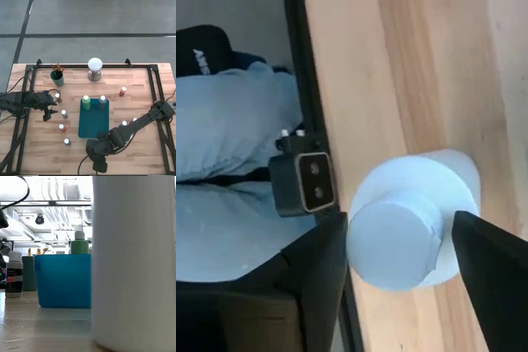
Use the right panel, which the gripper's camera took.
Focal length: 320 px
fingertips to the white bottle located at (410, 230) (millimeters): 14
